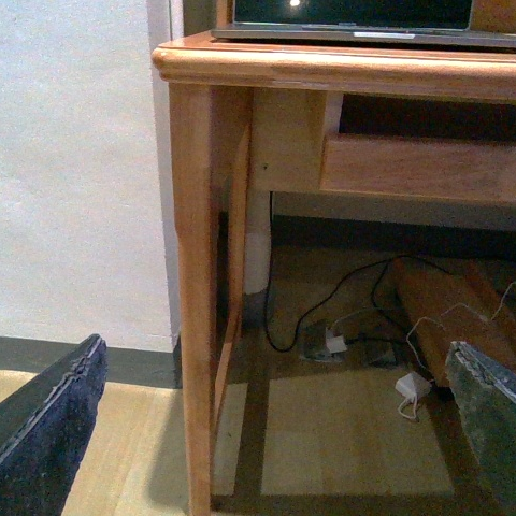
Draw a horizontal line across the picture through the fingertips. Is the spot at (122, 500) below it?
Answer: yes
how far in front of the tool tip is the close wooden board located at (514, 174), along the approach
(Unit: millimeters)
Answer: 263mm
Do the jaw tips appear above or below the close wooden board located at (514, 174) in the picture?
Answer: below
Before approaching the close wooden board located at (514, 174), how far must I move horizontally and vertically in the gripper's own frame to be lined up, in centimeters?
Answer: right: 21.9cm; down: 4.2cm
